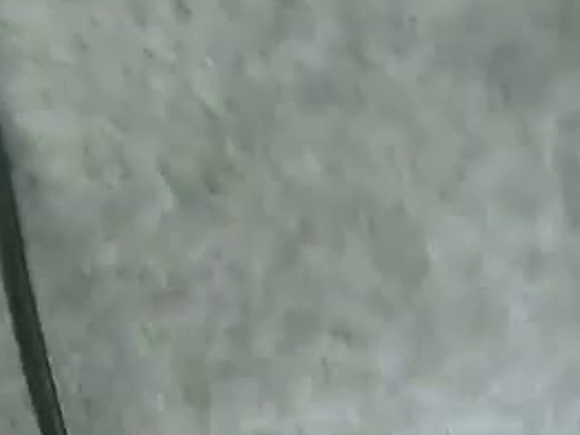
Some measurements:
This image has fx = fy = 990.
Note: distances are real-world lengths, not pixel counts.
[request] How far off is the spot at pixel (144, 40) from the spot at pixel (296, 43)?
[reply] approximately 2.6 cm
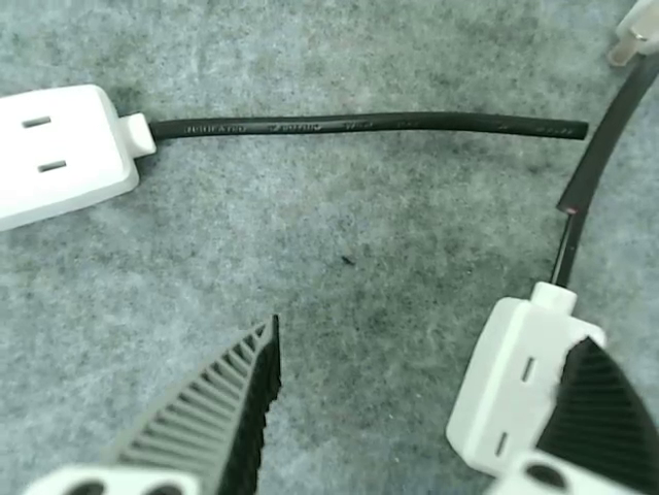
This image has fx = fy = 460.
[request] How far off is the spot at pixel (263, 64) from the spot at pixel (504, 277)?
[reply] approximately 10.3 cm
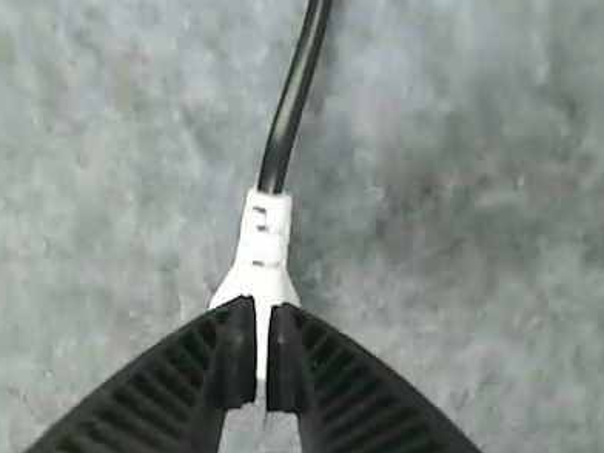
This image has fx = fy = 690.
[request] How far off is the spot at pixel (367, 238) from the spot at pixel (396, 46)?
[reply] approximately 4.2 cm
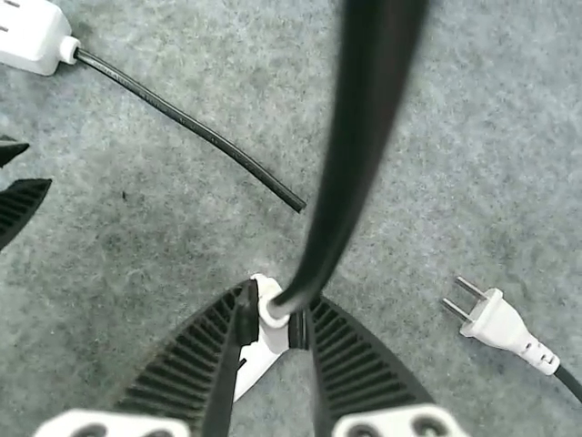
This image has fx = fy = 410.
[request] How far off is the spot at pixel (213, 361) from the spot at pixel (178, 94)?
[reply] approximately 14.1 cm
